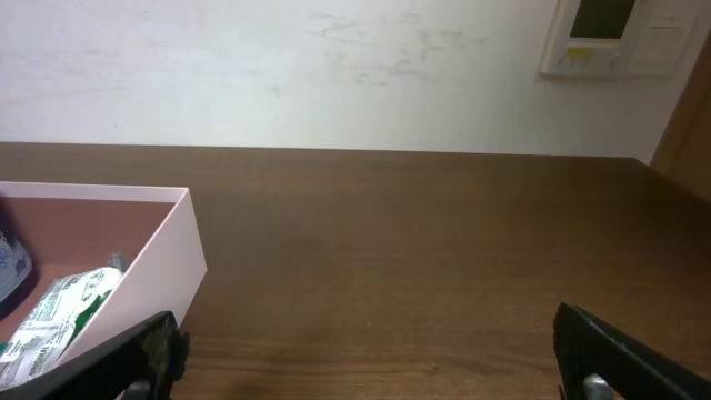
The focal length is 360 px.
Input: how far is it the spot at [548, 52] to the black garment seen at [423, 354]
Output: not found
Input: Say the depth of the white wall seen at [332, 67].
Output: 558 mm
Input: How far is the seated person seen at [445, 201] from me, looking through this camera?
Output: not in frame
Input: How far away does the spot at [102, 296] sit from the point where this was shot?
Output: 251 mm
